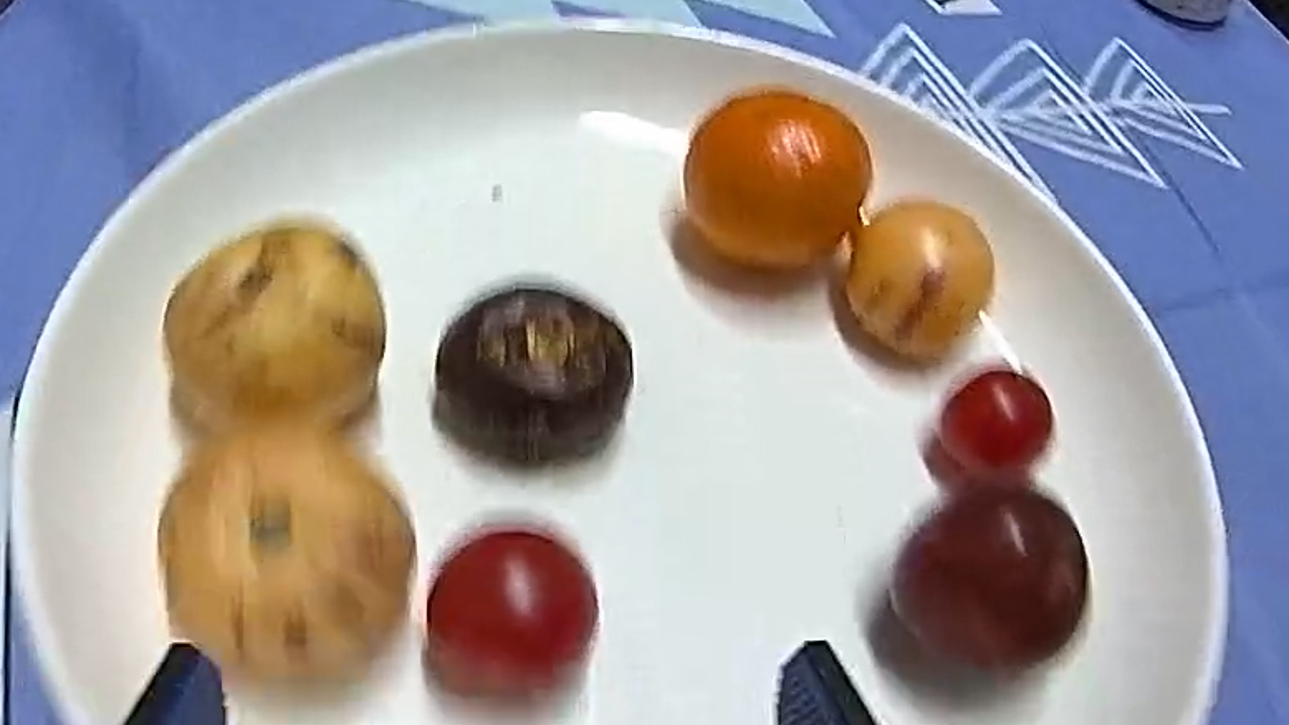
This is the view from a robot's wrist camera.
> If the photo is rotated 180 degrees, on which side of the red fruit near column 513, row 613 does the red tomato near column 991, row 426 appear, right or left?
left
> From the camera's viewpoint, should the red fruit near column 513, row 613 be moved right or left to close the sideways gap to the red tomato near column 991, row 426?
right
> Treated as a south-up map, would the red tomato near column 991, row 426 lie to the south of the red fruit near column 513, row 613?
yes
